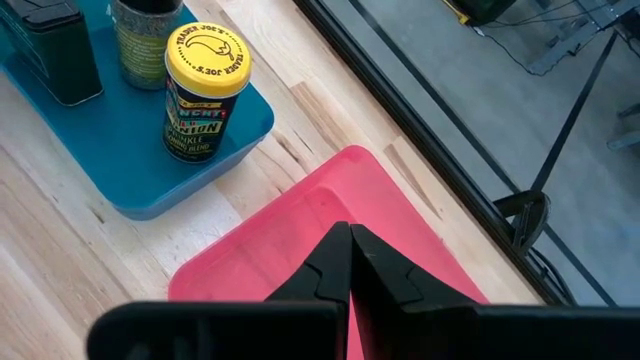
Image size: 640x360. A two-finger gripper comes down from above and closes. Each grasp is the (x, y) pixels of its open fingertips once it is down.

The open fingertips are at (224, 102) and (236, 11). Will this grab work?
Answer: No

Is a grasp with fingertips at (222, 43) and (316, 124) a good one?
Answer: No

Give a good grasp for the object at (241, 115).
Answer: [[157, 130], [265, 72]]

